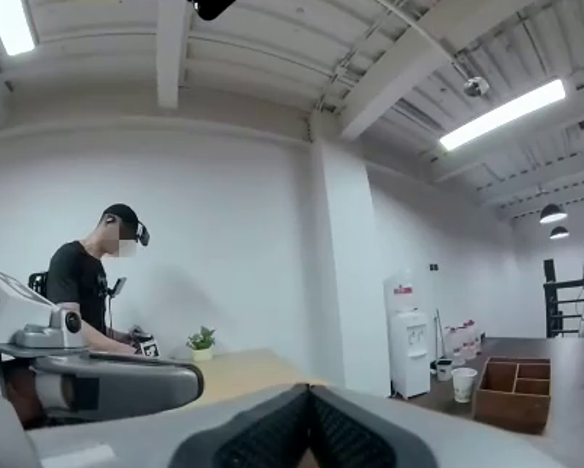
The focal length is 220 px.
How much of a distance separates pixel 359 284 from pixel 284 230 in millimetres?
769

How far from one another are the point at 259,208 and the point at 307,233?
46.0 centimetres

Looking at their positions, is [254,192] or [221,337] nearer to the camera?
[221,337]

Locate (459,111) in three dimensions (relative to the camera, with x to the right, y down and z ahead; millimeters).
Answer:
(1813, -1466, 1977)

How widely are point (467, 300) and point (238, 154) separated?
11.988 feet

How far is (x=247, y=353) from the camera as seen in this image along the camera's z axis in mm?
1332

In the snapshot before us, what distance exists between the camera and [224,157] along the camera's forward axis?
179.5 centimetres

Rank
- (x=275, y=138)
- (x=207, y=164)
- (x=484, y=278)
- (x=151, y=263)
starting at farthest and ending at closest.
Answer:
(x=484, y=278)
(x=275, y=138)
(x=207, y=164)
(x=151, y=263)

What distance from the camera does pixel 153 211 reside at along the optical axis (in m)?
1.47

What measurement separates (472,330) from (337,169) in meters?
2.85

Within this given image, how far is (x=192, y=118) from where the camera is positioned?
1.70m

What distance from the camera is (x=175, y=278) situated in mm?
1404

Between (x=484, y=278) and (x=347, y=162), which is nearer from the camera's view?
(x=347, y=162)

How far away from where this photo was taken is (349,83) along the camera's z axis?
1842mm

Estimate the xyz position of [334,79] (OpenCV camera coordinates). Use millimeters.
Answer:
(347, -1368, 1763)

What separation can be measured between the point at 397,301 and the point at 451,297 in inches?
54.02

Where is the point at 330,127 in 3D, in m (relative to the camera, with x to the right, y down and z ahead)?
(0.360, -1.053, 2.083)

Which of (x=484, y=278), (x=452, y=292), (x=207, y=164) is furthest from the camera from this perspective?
(x=484, y=278)

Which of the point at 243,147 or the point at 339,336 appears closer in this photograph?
the point at 339,336

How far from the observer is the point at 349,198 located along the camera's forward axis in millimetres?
1911

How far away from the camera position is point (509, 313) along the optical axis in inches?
127.96

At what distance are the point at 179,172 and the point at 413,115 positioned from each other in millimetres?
2373

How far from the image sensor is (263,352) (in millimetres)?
1338
